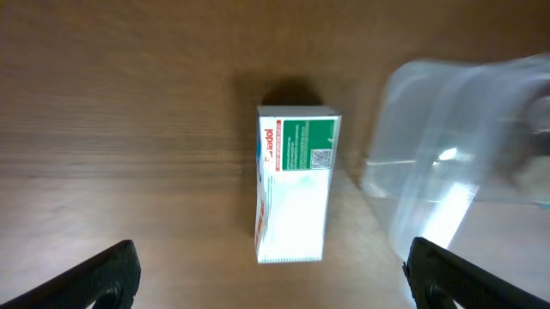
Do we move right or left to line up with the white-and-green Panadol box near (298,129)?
Right.

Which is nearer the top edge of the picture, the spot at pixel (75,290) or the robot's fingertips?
The robot's fingertips.

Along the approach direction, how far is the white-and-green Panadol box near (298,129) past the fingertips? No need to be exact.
0.09 meters.

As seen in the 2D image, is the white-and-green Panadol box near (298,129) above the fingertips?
Yes.

